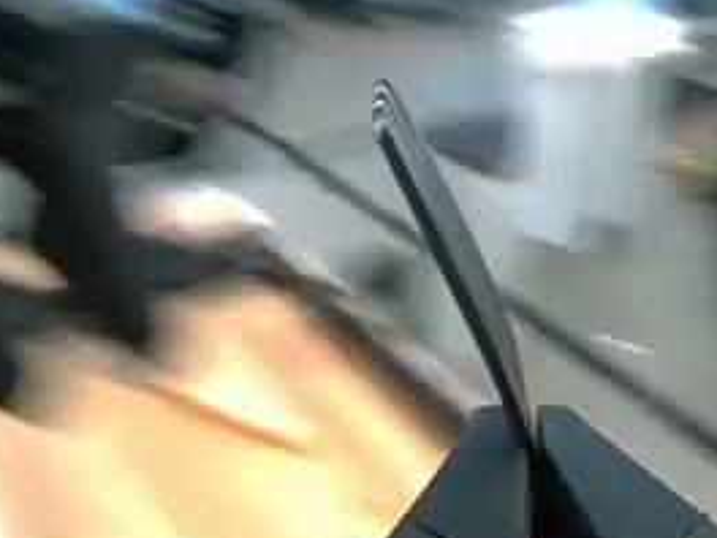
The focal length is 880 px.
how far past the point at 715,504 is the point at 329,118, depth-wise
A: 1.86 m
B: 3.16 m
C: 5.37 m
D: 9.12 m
A: 1.86 m
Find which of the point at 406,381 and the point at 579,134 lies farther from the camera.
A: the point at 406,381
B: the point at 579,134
B: the point at 579,134
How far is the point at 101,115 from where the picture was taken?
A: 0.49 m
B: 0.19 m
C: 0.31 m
B: 0.19 m
